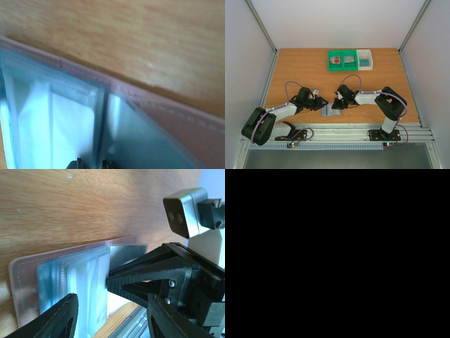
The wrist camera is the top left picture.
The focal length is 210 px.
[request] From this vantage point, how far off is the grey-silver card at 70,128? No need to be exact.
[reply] 9 cm
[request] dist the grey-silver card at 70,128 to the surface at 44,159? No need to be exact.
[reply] 4 cm
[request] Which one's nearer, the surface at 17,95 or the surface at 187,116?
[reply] The surface at 187,116
